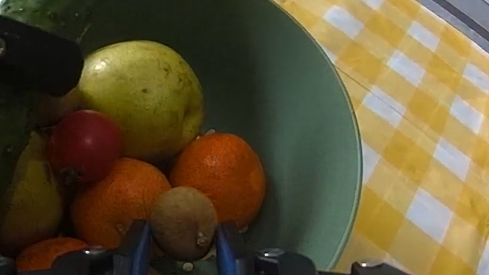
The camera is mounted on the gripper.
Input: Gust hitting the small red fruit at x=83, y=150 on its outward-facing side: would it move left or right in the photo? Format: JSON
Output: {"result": "right"}
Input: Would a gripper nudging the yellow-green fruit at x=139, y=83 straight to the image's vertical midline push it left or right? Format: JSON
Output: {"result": "right"}
